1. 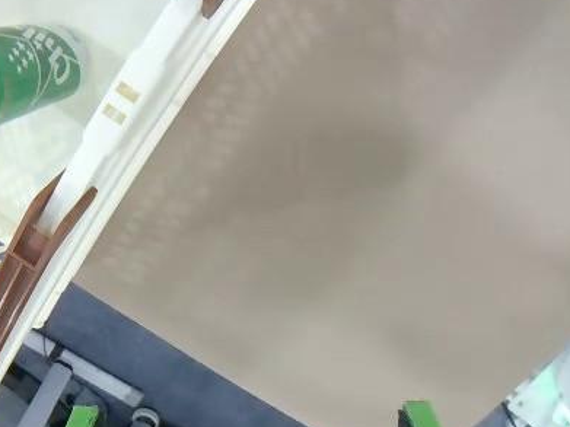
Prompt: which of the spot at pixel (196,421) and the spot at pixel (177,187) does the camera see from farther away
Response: the spot at pixel (196,421)

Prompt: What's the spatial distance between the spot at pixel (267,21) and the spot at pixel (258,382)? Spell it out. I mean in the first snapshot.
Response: twenty-seven centimetres

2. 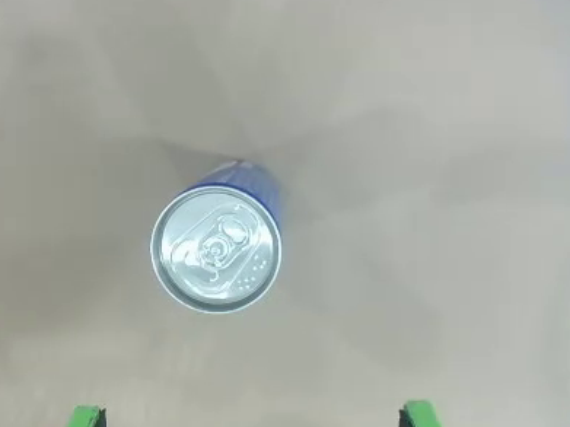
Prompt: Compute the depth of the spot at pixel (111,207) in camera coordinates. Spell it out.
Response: thirty-three centimetres

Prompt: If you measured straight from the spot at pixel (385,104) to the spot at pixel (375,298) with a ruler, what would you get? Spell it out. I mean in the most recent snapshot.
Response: thirteen centimetres

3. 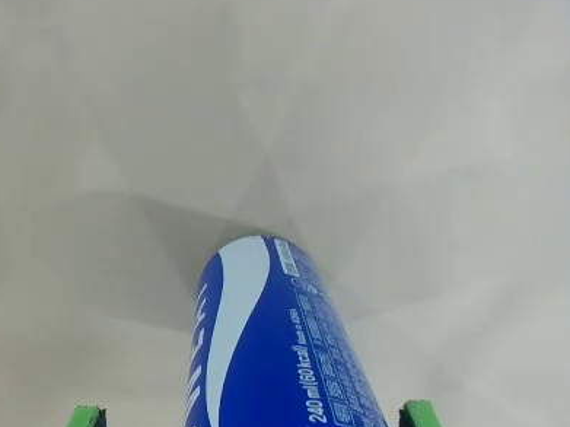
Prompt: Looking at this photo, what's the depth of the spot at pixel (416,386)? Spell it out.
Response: twenty-four centimetres

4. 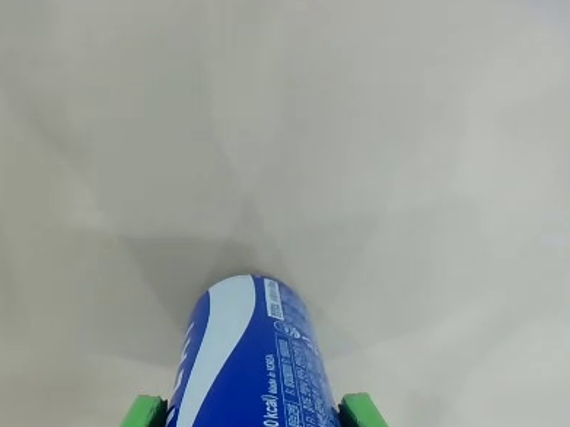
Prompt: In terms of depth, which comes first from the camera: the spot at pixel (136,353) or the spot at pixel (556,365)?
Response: the spot at pixel (136,353)

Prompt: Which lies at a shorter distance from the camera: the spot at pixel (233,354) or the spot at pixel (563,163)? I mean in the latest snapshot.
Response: the spot at pixel (233,354)

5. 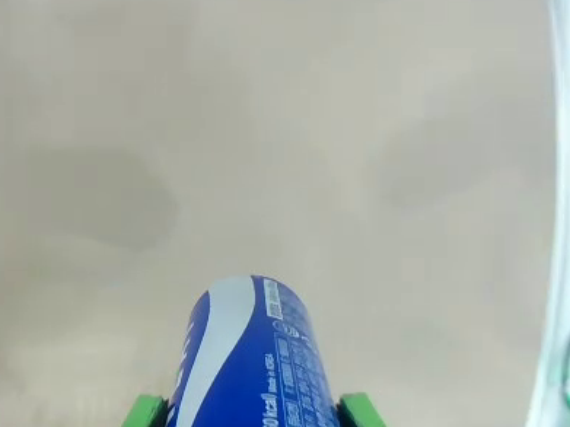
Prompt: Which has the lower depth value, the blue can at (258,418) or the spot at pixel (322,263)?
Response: the blue can at (258,418)

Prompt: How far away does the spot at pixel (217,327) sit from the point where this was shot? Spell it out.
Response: fifteen centimetres

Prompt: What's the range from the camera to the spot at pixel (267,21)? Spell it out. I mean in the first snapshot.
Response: thirty-two centimetres

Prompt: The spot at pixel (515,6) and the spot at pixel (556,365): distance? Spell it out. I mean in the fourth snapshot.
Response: eighteen centimetres

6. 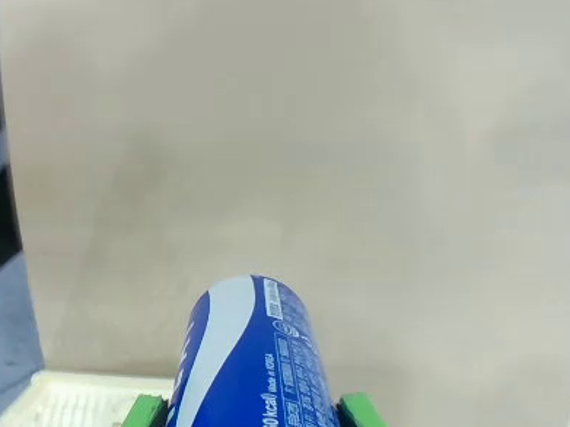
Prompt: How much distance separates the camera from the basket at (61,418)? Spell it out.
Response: forty-four centimetres

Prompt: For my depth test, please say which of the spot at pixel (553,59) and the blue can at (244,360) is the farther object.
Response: the spot at pixel (553,59)

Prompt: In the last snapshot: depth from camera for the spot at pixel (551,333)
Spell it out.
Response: forty-nine centimetres

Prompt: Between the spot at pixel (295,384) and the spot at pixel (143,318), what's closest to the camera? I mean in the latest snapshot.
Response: the spot at pixel (295,384)

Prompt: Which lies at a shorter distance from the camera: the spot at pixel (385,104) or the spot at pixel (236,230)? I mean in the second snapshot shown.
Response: the spot at pixel (236,230)

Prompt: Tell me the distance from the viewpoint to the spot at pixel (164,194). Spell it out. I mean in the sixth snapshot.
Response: forty-eight centimetres

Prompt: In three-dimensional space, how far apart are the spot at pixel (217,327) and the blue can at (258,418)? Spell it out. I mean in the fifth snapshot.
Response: five centimetres

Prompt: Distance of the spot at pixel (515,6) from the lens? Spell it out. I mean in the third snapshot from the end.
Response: twenty centimetres

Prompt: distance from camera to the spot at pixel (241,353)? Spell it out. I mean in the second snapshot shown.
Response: thirty-five centimetres

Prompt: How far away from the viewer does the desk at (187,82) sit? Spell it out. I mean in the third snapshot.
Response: twenty centimetres

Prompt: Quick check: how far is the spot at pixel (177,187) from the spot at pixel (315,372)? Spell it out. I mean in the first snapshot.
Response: eighteen centimetres

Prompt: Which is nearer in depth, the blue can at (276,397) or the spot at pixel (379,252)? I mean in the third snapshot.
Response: the blue can at (276,397)

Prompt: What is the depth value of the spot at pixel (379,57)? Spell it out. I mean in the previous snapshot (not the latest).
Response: thirty-three centimetres

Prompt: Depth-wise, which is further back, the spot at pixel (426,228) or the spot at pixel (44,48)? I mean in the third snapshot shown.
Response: the spot at pixel (426,228)

